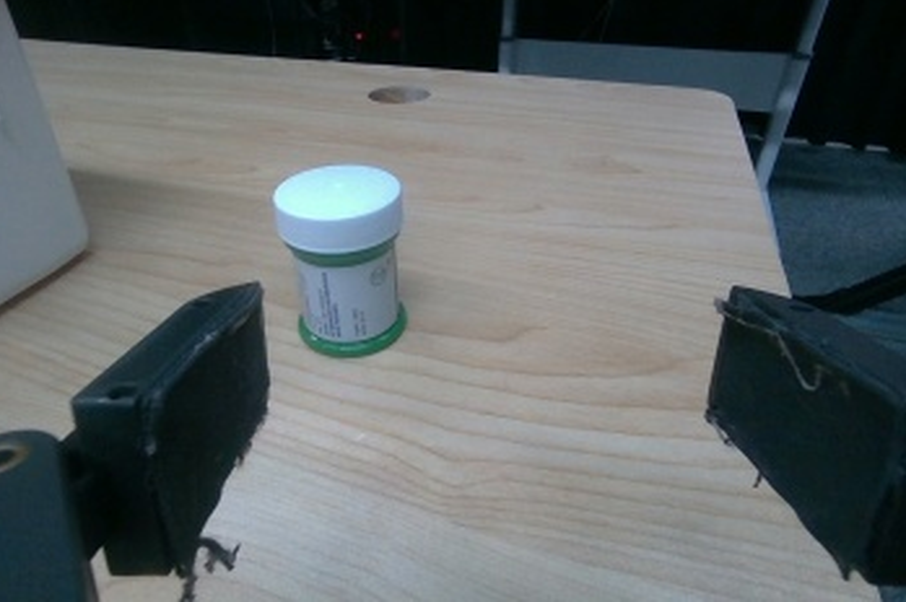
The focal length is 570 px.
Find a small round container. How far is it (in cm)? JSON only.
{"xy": [338, 201], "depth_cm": 17.2}
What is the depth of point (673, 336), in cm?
20.1
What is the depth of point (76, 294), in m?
0.227
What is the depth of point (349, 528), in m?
0.142
